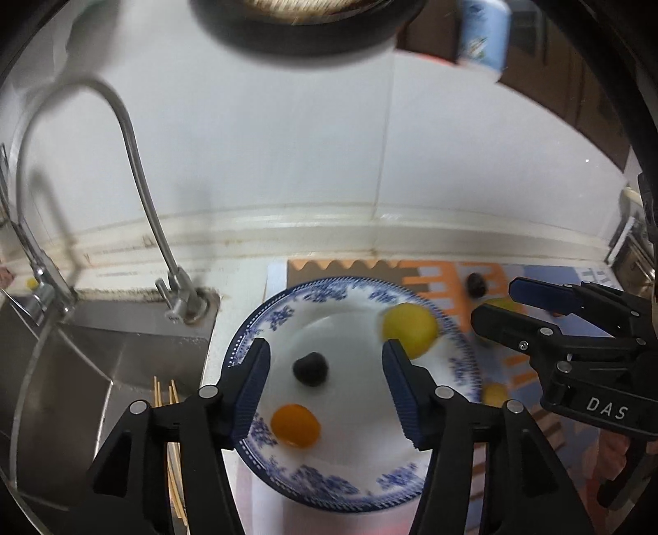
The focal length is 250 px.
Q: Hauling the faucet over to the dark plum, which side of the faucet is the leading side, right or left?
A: Right.
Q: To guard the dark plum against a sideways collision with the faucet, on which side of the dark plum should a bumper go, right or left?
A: Left.
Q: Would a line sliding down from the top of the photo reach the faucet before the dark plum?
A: Yes.
